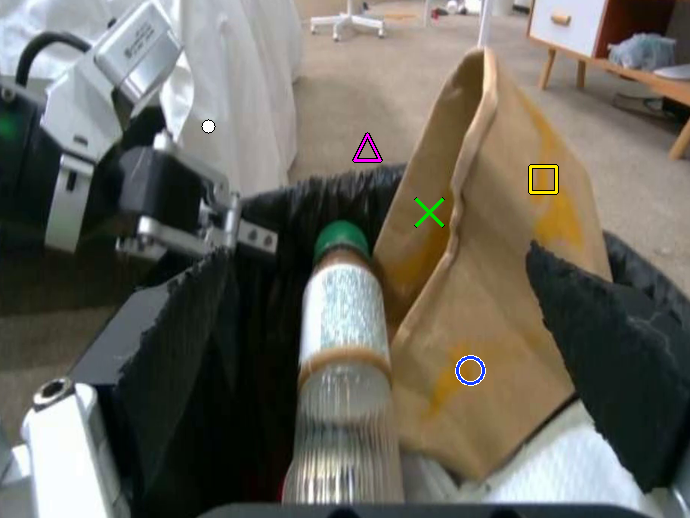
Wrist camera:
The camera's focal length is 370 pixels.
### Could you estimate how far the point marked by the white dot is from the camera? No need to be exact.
46 centimeters or so.

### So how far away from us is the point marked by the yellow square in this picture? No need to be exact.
Its depth is about 15 centimeters.

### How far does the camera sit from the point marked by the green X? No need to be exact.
I'd say 21 centimeters.

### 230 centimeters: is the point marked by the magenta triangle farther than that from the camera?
no

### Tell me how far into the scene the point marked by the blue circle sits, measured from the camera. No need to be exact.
Its depth is about 19 centimeters.

